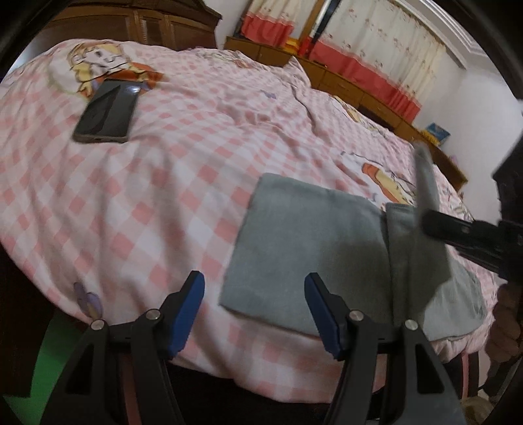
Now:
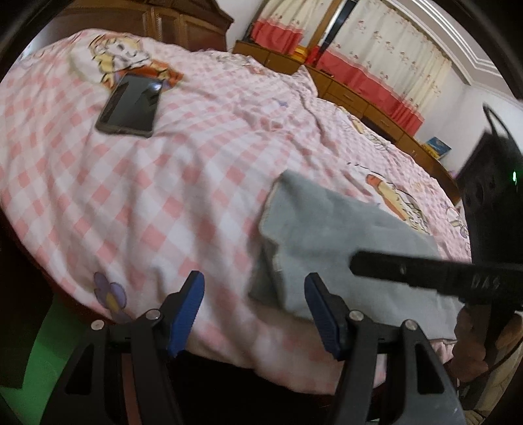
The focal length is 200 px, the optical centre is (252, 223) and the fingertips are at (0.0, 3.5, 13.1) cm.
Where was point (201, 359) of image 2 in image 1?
[178, 368]
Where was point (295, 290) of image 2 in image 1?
[279, 296]
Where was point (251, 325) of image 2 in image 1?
[226, 335]
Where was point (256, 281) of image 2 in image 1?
[230, 289]
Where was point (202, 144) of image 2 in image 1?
[173, 144]
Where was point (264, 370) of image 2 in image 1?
[244, 381]
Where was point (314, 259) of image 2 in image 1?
[302, 260]
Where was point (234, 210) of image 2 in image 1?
[205, 211]
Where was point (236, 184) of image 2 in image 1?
[208, 184]
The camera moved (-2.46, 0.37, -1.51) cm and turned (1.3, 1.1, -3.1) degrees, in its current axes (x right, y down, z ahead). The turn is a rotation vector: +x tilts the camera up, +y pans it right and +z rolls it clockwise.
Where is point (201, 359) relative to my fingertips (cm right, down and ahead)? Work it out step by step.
Match in image 1: (178, 368)
Lens distortion: too large to triangulate
Estimated depth ≈ 13.0 cm
Right of the camera ≈ -4.1 cm
Down from the camera ≈ 10.9 cm
From the fingertips = (right, down, depth) − fingertips = (-4.1, 10.9, 13.0) − (0.0, 3.5, 13.1) = (-4.1, 7.4, -0.1) cm
Between the fingers? no
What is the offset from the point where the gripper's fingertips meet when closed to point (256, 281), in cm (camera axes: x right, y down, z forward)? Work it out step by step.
Match in image 1: (230, 289)
Lens distortion: small
Without the rotation = (230, 289) rotated by (-1.3, -1.1, 3.1) degrees = (222, 293)
Parallax in x = 222 − 256 = -34 px
Pixels from centre = 222 − 252 = -30 px
Depth = (focal length × move right − pixels from centre × move ahead) / parallax = (200 × (-2.46) − (-30) × (-1.51)) / (-34) = (-492 − 45.3) / (-34) = -537.3 / (-34) = 15.8 cm
Right of the camera ≈ 0.3 cm
Down from the camera ≈ 4.8 cm
From the fingertips = (right, down, depth) − fingertips = (0.3, 4.8, 15.8) − (0.0, 3.5, 13.1) = (0.3, 1.3, 2.7) cm
Between the fingers? no
